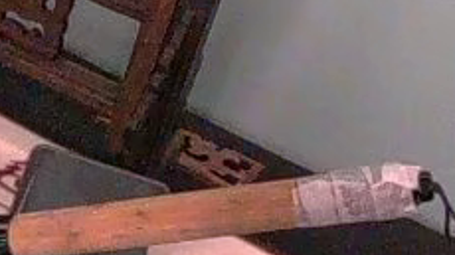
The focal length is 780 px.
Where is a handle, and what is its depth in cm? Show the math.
Pixel: (366, 194)
Edge pixels: (8, 239), (420, 188)
Apparent size = √((420 - 8)² + (239 - 188)²) = 415 px
True size ≈ 11.5 cm
Distance = focal length × true size / apparent size = 780 × 11.5 / 415 = 21.6 cm
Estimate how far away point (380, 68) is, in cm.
42.8
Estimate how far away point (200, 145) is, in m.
0.43
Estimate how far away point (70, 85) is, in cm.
33.6
